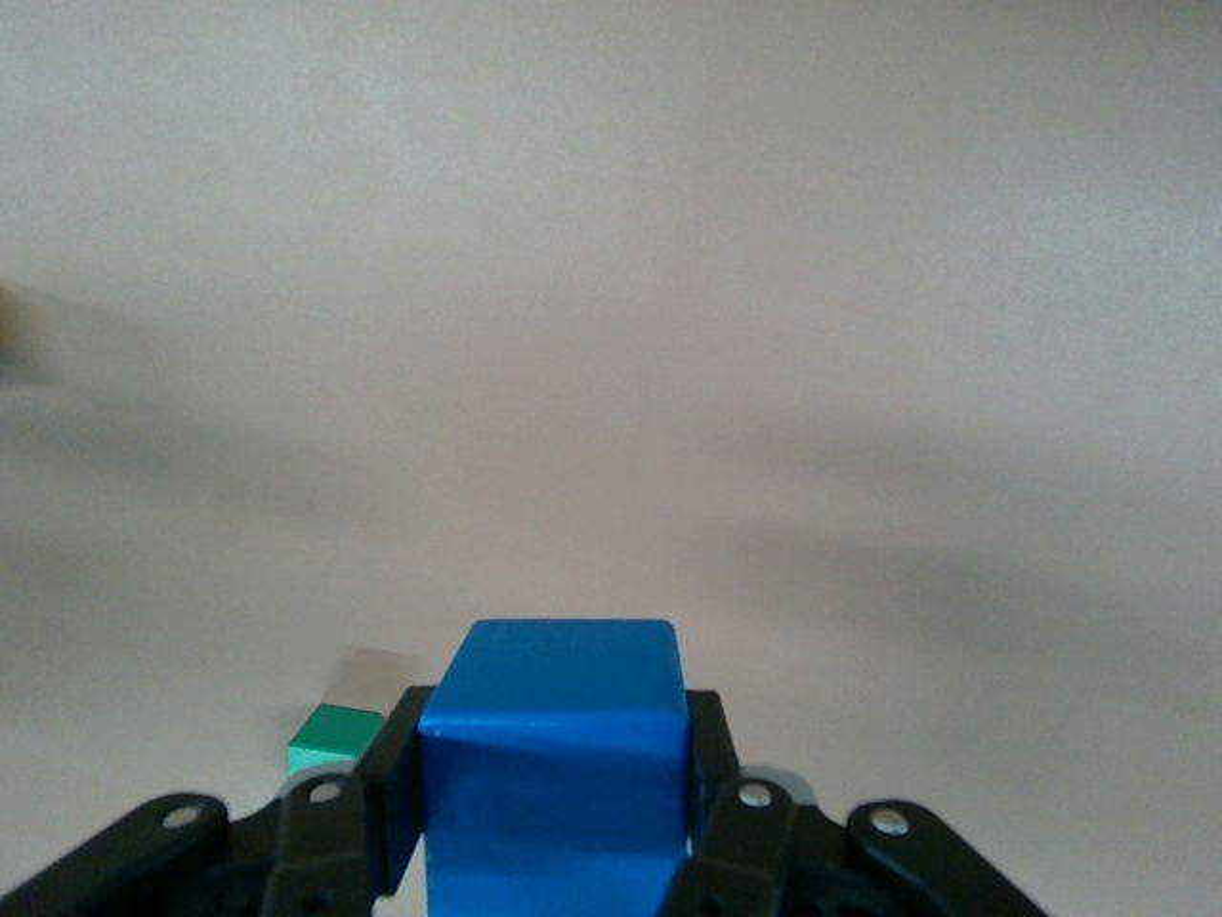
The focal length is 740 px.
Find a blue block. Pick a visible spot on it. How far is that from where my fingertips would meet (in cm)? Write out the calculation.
Where the fingertips would meet: pixel (567, 730), depth ~ 16.4 cm
Blue block: pixel (556, 734), depth ~ 12.9 cm
Ahead = object depth - fingertip depth = 12.9 - 16.4 = -3.5 cm
Right of the fingertips ~ 0.0 cm
Down from the fingertips ~ -1.2 cm
Total distance = sqrt(ahead**2 + right**2 + down**2) = sqrt((-3.5)**2 + 0.0**2 + (-1.2)**2) = 3.7 cm
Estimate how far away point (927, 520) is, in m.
0.474
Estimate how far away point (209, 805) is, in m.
0.111
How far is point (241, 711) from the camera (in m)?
0.550
